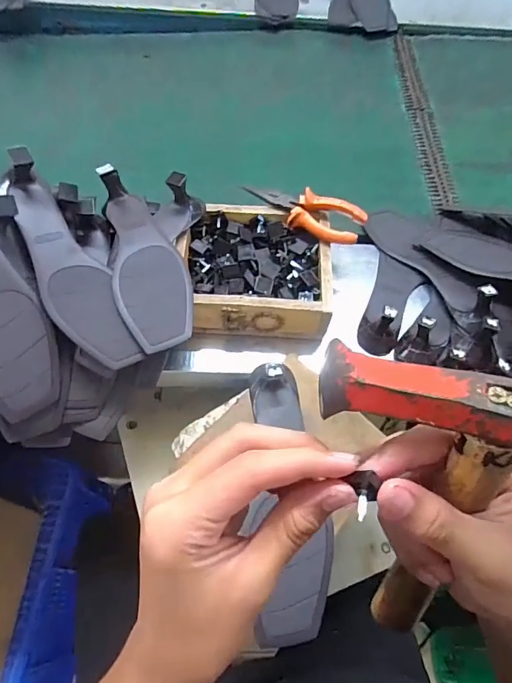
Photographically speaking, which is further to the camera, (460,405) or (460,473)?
(460,473)

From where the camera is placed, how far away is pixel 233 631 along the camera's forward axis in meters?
0.190

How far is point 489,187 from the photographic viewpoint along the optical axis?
0.686 metres

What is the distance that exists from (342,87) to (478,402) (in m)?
0.798

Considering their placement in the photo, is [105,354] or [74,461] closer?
[105,354]

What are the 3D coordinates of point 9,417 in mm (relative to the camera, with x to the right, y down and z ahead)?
(-234, 72, 413)

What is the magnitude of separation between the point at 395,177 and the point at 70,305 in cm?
54.0

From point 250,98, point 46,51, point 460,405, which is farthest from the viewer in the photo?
point 46,51

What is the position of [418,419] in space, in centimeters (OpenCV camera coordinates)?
(6.8, 3.3, 18.3)

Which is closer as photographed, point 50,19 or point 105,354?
point 105,354

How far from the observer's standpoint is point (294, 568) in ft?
1.198

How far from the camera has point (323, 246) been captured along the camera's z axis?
0.512m

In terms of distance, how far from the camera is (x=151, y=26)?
88.4 cm

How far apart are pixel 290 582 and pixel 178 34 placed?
3.248 ft

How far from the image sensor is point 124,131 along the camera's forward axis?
0.801m

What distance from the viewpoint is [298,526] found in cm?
18.8

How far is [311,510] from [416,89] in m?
0.864

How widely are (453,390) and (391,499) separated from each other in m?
0.054

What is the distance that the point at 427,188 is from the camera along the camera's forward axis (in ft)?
2.237

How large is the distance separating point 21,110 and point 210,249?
1.865 feet

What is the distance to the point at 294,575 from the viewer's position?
1.190 ft

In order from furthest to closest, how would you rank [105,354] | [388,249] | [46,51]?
[46,51] > [388,249] > [105,354]

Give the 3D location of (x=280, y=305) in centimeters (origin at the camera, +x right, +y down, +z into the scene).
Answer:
(2.6, -3.9, 47.2)
